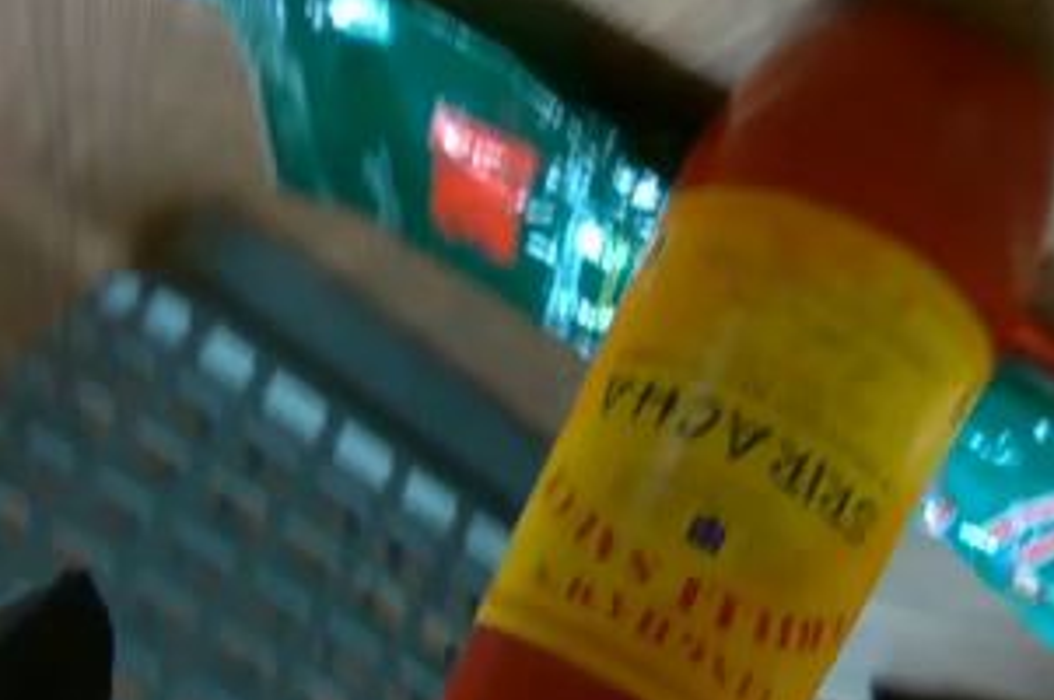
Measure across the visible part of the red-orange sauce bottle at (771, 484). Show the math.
Actual size: about 5.0 cm
Edges: (582, 396), (893, 541)
Size in the image = sqrt((893 - 582)^2 + (541 - 396)^2) = 343 px
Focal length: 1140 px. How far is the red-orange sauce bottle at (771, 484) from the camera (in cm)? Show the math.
Depth = focal length * actual size / size in the image = 1140 * 5.0 / 343 = 16.6 cm
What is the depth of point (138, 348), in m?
0.434
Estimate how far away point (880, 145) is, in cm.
17.3
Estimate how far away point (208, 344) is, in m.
0.445
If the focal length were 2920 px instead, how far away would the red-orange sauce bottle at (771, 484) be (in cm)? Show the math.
Depth = focal length * actual size / size in the image = 2920 * 5.0 / 343 = 42.6 cm
